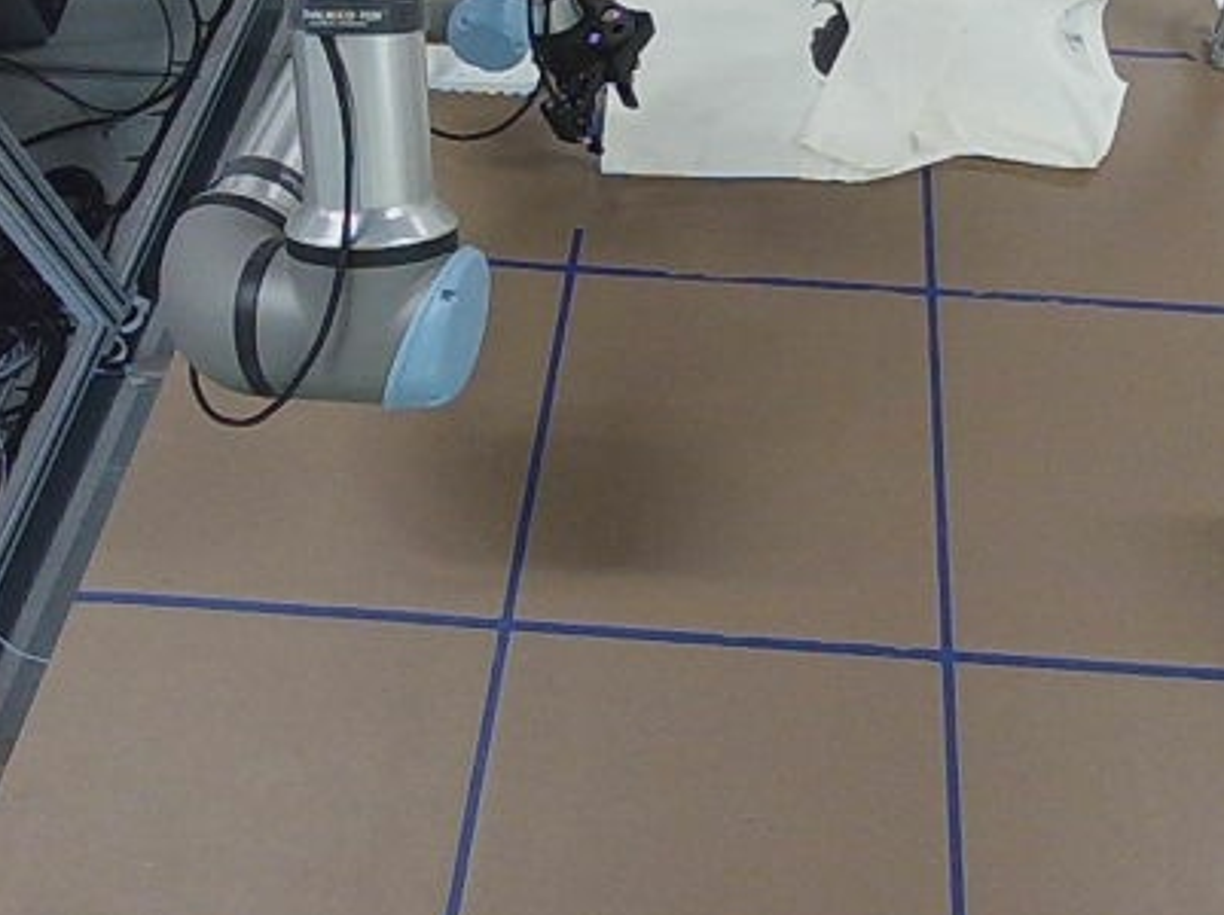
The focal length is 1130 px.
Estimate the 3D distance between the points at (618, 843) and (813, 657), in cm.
22.5
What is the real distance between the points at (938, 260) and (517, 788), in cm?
69.3
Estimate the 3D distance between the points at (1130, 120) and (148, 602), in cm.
120.1
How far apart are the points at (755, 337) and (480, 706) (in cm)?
45.7
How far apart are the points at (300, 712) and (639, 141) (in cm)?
72.1
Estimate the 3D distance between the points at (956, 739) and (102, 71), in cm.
232.5
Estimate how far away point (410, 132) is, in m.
0.739
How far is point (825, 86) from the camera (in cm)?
140.3
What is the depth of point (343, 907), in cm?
89.2
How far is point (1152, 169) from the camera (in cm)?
134.7
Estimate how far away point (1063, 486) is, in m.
1.104
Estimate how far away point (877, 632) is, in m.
1.018
